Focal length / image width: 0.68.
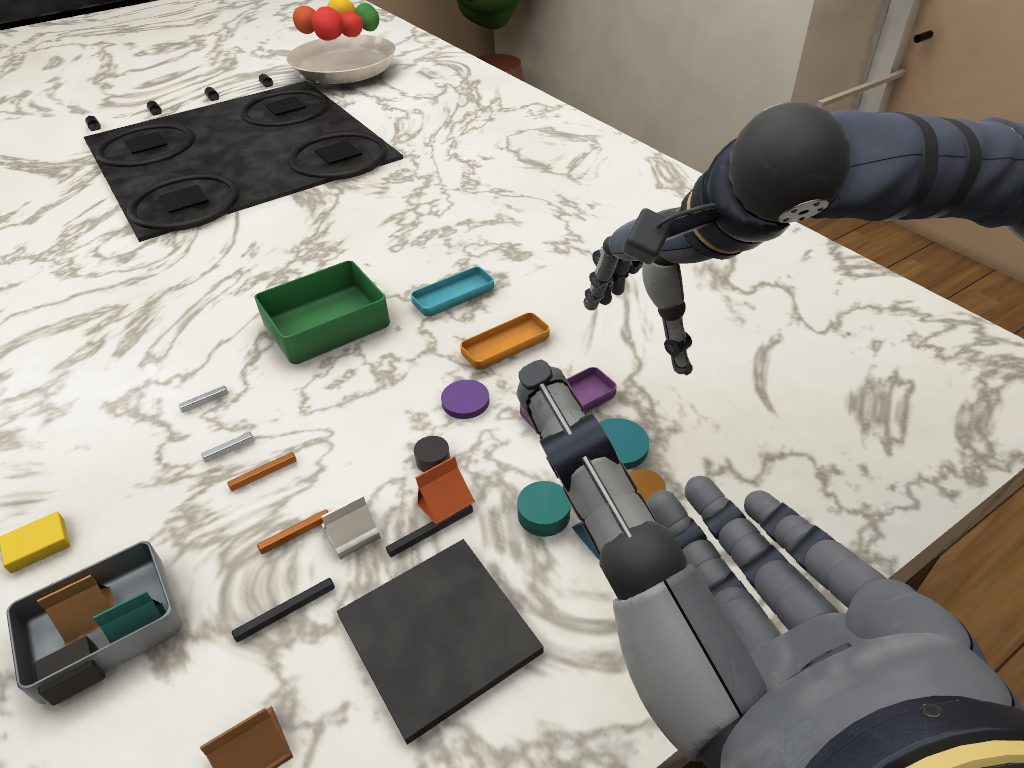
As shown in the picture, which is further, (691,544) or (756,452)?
(756,452)

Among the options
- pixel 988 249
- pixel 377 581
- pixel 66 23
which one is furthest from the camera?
pixel 988 249

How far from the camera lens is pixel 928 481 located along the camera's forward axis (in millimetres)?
767

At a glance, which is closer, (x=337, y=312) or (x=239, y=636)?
(x=239, y=636)

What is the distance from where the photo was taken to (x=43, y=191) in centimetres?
133.4

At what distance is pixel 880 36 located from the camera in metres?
2.57

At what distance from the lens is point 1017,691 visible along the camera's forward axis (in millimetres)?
1507

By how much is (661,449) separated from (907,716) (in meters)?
0.70

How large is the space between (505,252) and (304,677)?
70.5 centimetres

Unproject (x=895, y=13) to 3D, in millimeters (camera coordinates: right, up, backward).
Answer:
(1355, 1309, -2494)

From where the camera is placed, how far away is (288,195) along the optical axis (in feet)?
4.23

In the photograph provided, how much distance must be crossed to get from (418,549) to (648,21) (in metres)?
2.84

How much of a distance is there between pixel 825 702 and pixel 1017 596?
1947 mm

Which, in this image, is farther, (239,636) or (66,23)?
(66,23)

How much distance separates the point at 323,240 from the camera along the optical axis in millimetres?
1171

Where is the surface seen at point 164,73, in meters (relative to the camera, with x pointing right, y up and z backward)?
(-0.874, 0.781, -1.775)

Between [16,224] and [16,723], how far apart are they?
96.5 centimetres

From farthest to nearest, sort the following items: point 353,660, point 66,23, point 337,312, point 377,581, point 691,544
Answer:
point 66,23, point 337,312, point 377,581, point 353,660, point 691,544

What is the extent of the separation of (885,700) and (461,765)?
51.9 cm

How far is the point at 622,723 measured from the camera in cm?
59.5

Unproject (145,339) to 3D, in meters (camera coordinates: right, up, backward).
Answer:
(-0.517, 0.063, -0.996)

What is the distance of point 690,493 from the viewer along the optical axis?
0.30 meters

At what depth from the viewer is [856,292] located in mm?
1017
